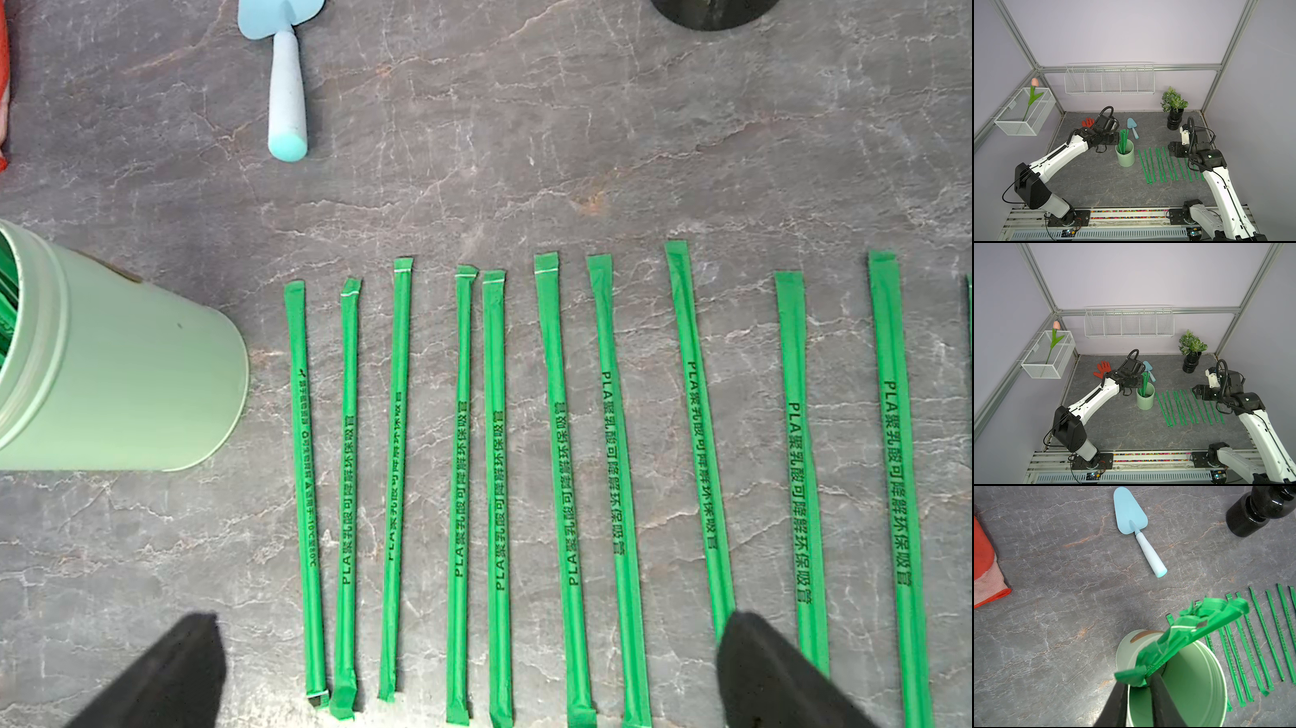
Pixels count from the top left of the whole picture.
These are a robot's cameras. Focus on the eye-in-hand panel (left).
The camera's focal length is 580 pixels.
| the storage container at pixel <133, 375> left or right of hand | Left. |
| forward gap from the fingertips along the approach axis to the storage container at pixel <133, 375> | 19.7 cm. |
